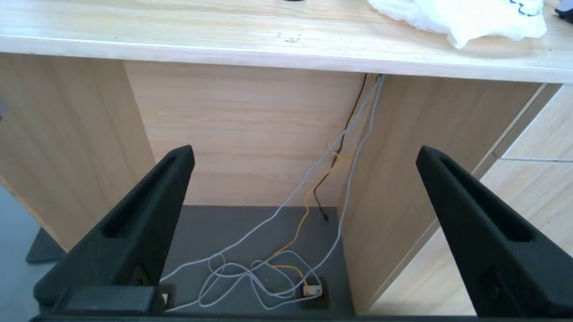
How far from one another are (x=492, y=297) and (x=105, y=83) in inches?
34.47

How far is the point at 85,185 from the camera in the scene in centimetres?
69.7

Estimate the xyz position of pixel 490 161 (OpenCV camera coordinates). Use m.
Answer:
(0.324, -0.010, 0.487)

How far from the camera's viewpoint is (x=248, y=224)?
1262mm

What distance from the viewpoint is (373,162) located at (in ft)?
3.076

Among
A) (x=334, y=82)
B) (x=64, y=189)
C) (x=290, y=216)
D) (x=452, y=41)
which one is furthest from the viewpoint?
(x=290, y=216)

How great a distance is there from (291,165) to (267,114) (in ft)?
0.832

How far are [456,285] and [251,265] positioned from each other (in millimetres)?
681

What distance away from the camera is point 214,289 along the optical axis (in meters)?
1.092

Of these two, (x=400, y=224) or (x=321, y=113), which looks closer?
(x=400, y=224)

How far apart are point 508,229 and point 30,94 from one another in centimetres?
68.4

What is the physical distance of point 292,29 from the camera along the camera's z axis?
376mm

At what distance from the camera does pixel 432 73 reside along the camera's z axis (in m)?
0.349

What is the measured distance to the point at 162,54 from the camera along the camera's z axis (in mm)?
318

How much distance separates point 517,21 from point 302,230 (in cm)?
100.9

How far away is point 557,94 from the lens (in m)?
0.385

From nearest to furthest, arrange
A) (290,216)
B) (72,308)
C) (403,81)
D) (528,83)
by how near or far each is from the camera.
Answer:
(72,308), (528,83), (403,81), (290,216)

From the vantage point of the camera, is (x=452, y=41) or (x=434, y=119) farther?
(x=434, y=119)

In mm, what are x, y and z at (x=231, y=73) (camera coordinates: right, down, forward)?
(-160, -270, 872)

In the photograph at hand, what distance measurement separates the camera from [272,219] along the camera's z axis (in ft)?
4.191

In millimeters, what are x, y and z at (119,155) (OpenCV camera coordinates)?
(-462, -35, 838)

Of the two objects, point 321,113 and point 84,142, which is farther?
point 321,113

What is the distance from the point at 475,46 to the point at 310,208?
1.010 meters
